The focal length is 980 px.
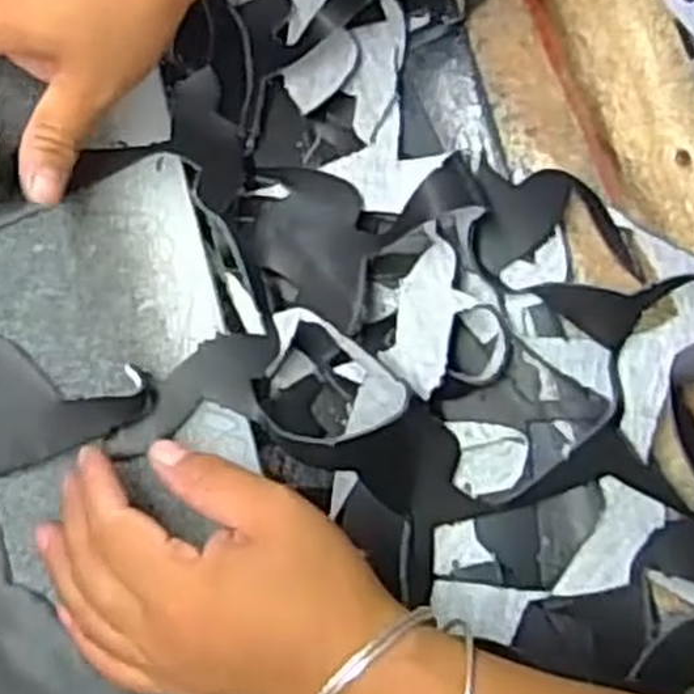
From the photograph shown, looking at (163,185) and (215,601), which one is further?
(163,185)

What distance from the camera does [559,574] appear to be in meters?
0.429

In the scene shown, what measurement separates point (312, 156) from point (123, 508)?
7.75 inches

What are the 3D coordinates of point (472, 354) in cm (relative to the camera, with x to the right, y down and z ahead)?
(5.6, 0.3, 45.4)

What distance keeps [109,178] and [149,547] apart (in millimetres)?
173

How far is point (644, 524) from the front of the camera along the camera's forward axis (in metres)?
0.426

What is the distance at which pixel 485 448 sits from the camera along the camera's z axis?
1.436 ft

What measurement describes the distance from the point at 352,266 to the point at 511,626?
0.166 metres

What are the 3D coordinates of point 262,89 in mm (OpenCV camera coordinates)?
(-40, -122, 460)

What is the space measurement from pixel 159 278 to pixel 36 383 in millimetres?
70

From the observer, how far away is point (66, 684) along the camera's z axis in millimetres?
394

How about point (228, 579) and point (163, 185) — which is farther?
point (163, 185)

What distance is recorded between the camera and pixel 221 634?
34.8cm

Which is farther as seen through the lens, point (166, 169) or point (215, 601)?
point (166, 169)

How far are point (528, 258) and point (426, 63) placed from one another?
0.105 m

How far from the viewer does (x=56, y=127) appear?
1.261 feet

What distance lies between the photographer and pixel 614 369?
43.6 centimetres

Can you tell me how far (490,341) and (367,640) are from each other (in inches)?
5.99

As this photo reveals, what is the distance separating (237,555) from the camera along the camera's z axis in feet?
1.153

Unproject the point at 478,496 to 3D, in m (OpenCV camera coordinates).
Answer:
(0.056, 0.064, 0.438)

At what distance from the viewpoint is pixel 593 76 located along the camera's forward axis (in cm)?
44.6
